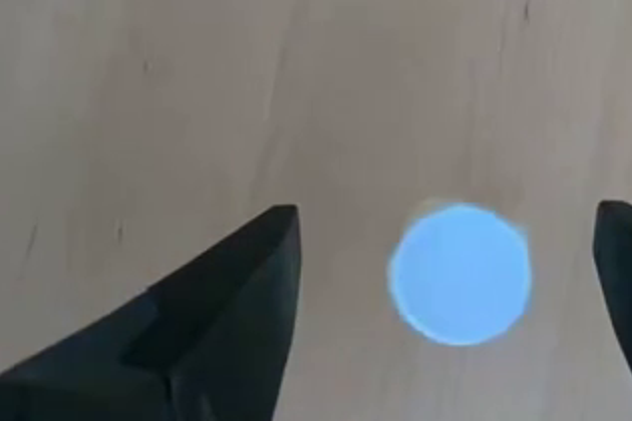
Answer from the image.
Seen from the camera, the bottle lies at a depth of 0.120 m.
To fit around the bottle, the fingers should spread 0.027 m.
